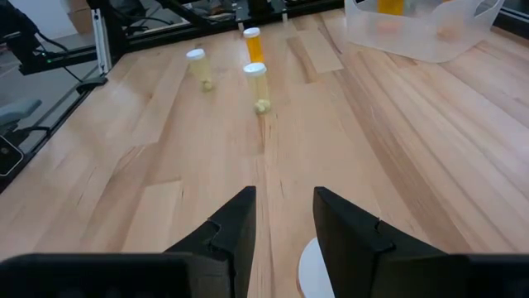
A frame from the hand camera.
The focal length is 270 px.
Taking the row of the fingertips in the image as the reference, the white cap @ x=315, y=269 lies below it.
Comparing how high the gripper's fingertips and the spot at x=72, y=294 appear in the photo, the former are higher.
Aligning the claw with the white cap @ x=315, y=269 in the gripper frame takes 3 centimetres to the right and 9 centimetres down.
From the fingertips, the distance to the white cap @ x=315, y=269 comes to 11 centimetres.
